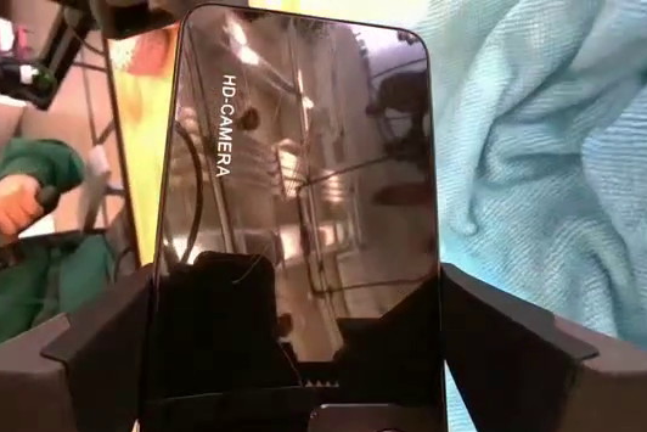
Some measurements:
[INFO] the wrinkled turquoise microfiber cloth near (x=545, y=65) position wrt fingertips: 0.097 m to the right, 0.058 m up, 0.070 m forward
[INFO] the phone near (x=297, y=237) camera range: 0.095 m
[INFO] Aim at the phone near (x=297, y=237) image vertical direction: up
